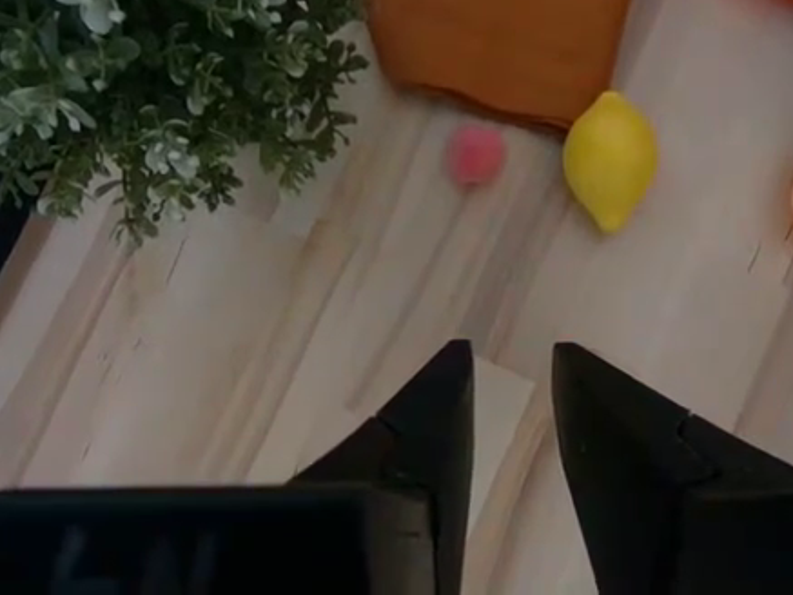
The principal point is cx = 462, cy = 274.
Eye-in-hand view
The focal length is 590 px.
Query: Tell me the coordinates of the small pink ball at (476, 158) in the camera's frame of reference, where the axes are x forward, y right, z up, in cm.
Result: 28.8, 0.7, 5.7
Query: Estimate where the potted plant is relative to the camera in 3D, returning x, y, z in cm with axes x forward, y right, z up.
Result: 15.4, -9.8, 5.6
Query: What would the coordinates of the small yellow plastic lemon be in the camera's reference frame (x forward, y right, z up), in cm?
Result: 26.1, 6.6, 5.5
